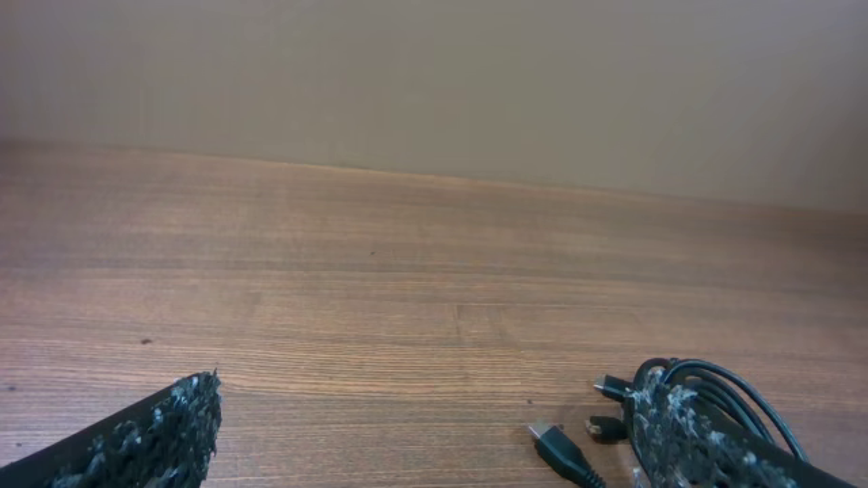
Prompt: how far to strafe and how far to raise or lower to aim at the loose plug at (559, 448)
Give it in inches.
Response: right by 3.0, then down by 6.0

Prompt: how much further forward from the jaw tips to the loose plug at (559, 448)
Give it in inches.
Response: 4.4

